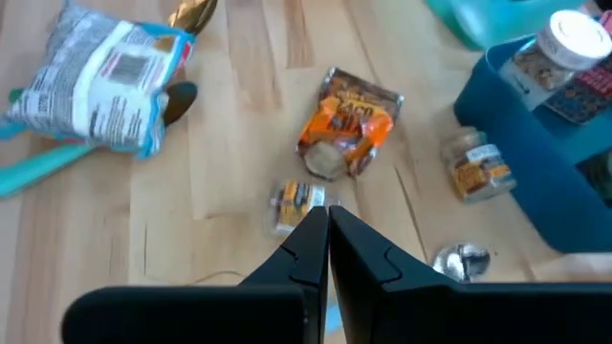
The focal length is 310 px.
Operator: Looking at the barcode label at column 130, row 67, how wide is it?
Robot: I'd put it at 2.1 cm.
